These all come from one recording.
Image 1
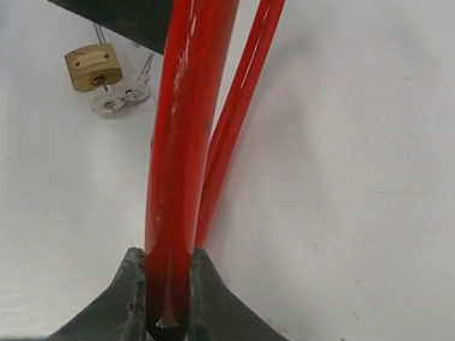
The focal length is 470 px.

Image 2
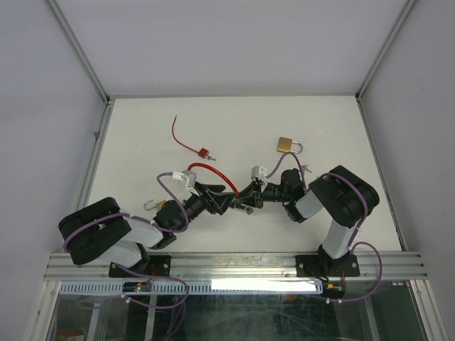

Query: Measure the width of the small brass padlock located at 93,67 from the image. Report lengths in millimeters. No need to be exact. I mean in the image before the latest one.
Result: 28 mm.
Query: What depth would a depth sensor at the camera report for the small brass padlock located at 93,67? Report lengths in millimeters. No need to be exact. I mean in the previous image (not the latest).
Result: 264 mm.
